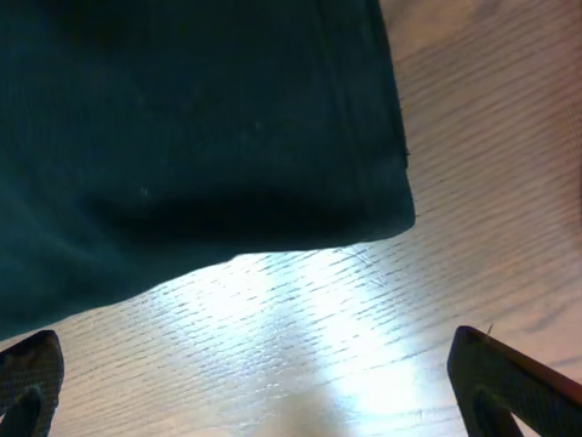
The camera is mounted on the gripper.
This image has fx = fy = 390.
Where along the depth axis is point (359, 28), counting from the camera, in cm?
13.9

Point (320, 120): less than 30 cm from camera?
yes

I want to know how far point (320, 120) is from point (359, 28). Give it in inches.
1.4

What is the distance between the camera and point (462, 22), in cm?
14.4

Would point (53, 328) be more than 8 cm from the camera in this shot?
yes

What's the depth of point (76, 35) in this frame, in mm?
126

